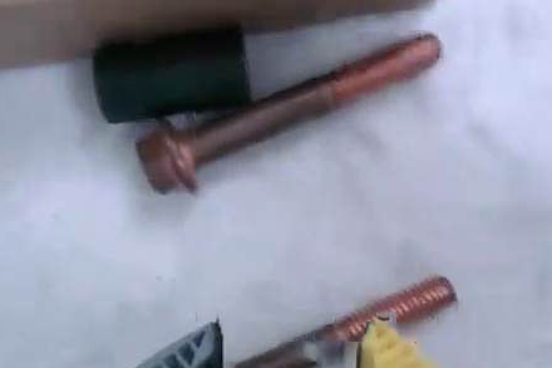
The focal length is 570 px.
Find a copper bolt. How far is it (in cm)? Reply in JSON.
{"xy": [173, 153], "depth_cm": 16.1}
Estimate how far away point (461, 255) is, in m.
0.185
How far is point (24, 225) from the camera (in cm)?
16.3
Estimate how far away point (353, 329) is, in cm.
17.0
